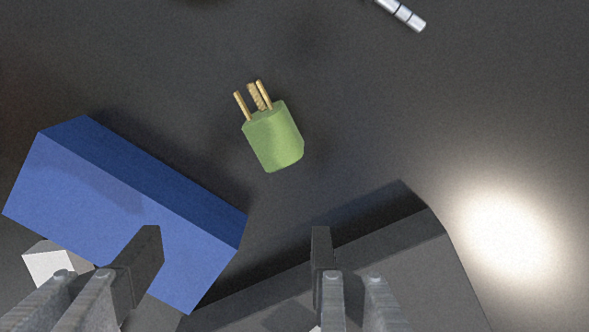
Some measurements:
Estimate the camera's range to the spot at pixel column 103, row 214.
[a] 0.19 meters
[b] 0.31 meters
[a]
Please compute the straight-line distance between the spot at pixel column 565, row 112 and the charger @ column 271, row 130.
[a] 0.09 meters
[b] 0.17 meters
[b]
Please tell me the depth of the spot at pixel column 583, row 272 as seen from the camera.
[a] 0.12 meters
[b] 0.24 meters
[b]
